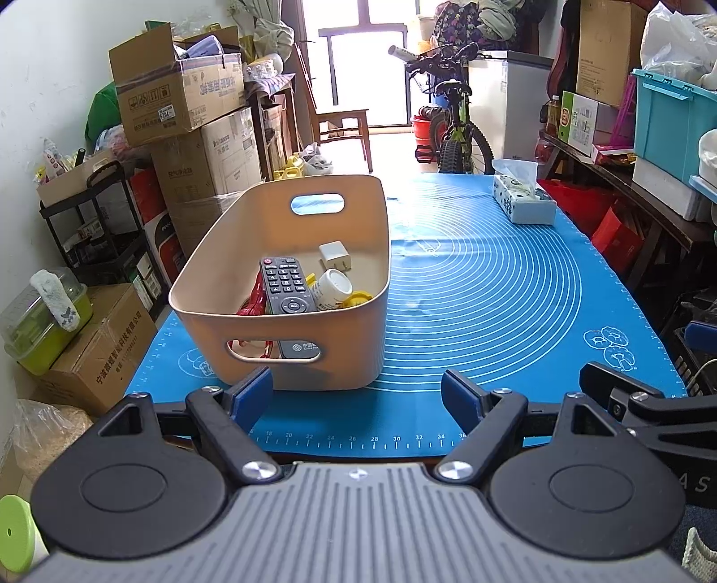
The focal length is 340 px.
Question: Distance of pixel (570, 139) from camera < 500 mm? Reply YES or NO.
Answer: NO

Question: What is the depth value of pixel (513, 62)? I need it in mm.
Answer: ~1185 mm

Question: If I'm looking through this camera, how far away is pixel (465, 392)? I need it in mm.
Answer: ~113 mm

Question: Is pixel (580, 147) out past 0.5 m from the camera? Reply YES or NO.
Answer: YES

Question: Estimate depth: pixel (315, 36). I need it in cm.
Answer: ~230.9 cm

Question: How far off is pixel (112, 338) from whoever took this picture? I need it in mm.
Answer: ~797 mm

